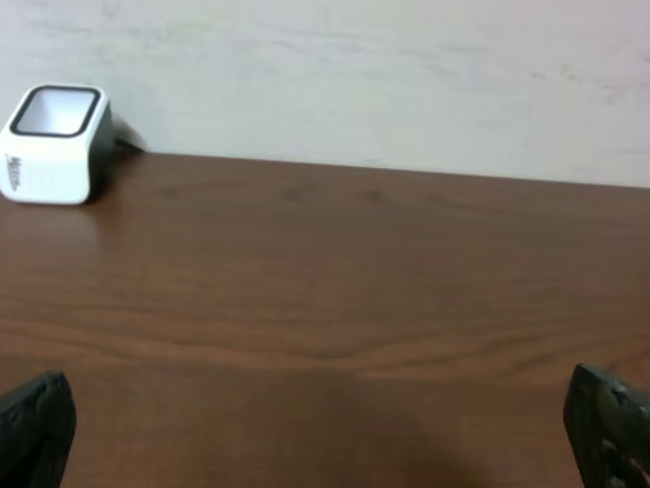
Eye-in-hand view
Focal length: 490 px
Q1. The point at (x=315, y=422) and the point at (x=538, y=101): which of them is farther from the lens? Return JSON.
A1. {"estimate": "point at (x=538, y=101)"}

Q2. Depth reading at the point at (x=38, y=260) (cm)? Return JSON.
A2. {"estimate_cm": 39.0}

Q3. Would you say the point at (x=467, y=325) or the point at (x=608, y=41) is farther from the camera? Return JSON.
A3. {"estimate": "point at (x=608, y=41)"}

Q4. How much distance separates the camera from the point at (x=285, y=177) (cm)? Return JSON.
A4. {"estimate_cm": 56.0}

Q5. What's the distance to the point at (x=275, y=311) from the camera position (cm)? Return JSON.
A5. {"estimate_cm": 36.5}

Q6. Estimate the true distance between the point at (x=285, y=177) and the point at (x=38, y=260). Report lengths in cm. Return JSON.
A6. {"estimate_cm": 27.0}

